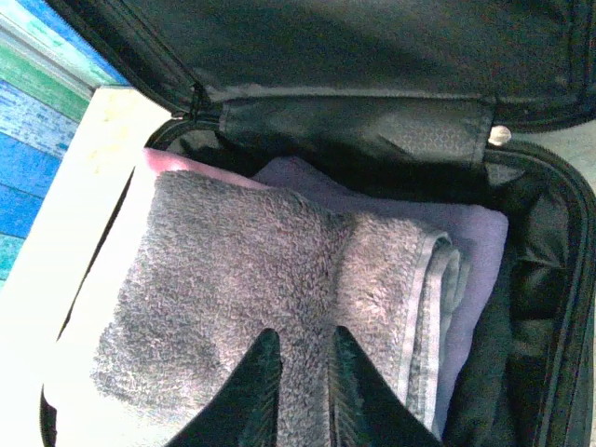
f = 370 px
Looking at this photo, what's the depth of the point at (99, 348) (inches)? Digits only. 7.2
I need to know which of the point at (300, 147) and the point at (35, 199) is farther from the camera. point at (35, 199)
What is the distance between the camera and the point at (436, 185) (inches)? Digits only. 11.2
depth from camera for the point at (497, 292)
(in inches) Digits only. 8.7
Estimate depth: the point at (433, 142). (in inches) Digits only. 10.0
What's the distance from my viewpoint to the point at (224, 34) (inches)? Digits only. 10.7
